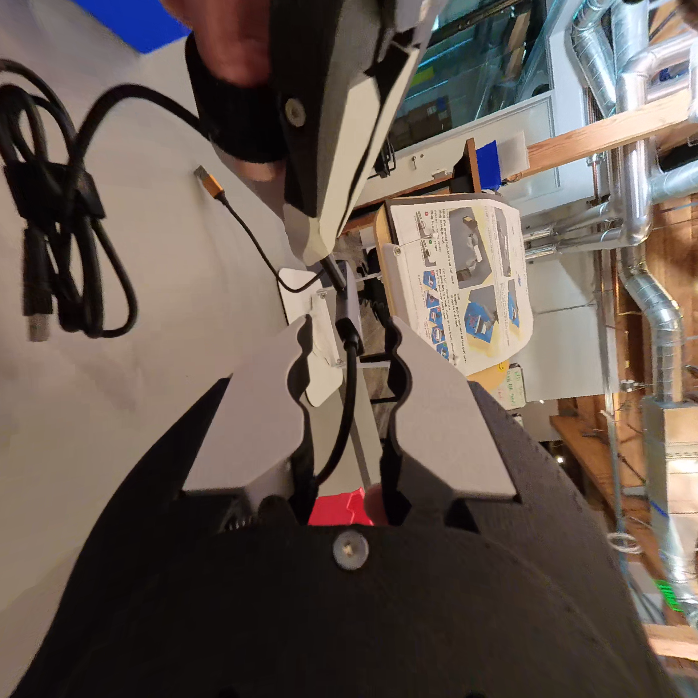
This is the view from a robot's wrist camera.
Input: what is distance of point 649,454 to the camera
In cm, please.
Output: 300.8 centimeters
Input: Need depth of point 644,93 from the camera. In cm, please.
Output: 216.8 centimeters
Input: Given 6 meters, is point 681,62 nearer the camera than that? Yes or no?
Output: Yes
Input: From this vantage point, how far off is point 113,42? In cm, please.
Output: 25.1 centimeters
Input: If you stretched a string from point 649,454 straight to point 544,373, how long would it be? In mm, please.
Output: 1592 millimeters
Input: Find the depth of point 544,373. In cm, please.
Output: 442.8 centimeters
